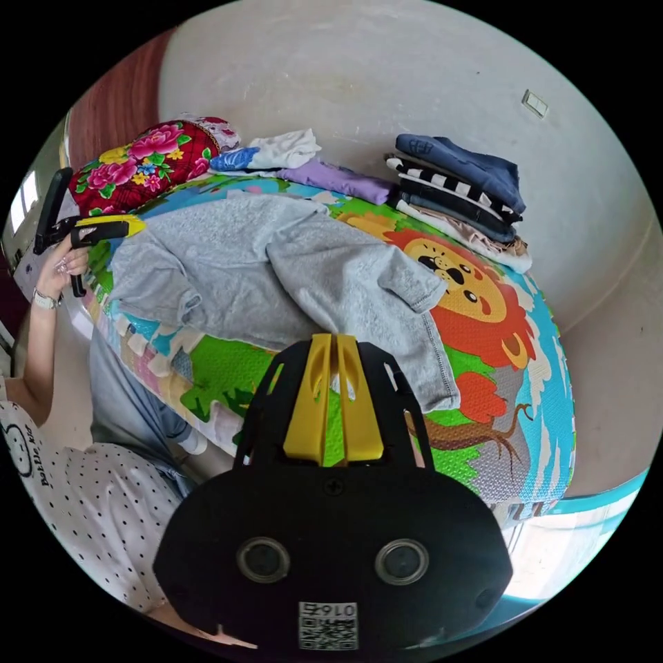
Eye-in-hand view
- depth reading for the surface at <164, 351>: 22.6 centimeters
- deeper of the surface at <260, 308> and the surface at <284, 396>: the surface at <260, 308>
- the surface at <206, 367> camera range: 23.0 centimeters
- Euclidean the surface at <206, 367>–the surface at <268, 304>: 12.7 centimeters
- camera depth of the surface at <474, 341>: 29.8 centimeters
